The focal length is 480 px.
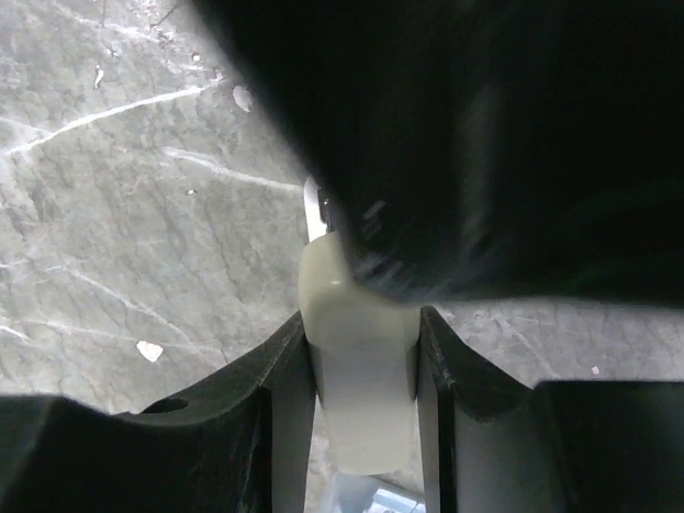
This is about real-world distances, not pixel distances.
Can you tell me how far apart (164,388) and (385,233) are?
0.542 ft

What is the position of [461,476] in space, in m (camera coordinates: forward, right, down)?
(0.065, 0.017, 0.031)

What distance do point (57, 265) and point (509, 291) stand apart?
17.8cm

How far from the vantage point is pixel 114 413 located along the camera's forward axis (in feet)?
0.713

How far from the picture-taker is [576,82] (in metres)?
0.039

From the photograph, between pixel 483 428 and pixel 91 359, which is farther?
pixel 91 359

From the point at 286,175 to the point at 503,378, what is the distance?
0.363 ft

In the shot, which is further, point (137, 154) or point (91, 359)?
point (91, 359)

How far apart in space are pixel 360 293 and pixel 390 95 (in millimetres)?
68

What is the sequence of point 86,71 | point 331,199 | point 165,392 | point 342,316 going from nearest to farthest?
point 331,199
point 342,316
point 86,71
point 165,392

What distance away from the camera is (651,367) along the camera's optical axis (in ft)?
0.609

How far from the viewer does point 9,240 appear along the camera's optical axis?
186 millimetres

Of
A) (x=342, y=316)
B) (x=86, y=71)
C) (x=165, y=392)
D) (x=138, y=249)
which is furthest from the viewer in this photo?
(x=165, y=392)

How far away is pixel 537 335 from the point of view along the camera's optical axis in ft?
0.604

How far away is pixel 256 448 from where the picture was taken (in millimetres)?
78

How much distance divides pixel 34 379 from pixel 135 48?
140 millimetres

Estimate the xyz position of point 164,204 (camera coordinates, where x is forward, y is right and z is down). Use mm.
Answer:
(177, -63, -18)

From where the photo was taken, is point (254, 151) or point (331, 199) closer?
point (331, 199)

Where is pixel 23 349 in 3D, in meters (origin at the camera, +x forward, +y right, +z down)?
(0.203, -0.127, 0.037)

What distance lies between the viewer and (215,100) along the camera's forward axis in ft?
0.532

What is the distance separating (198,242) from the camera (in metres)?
0.181

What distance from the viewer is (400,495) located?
210mm

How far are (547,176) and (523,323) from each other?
0.148 meters
